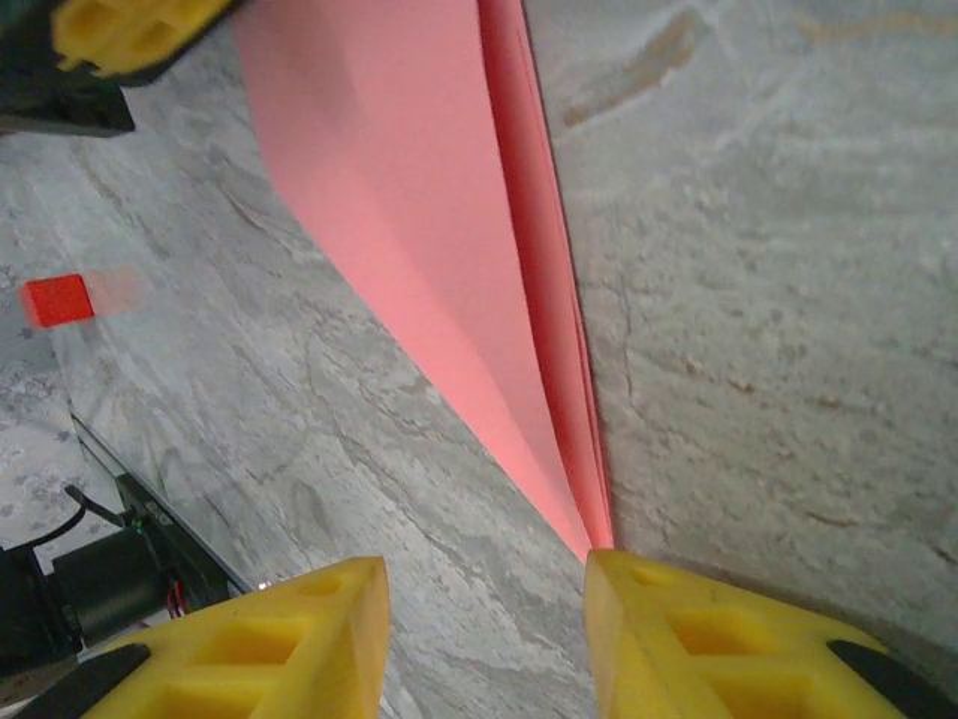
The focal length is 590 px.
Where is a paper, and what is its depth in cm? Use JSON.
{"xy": [421, 187], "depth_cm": 11.7}
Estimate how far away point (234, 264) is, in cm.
19.7
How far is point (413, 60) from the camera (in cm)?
10.8
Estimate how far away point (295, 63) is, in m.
0.136
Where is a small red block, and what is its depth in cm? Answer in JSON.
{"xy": [54, 300], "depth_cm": 37.2}
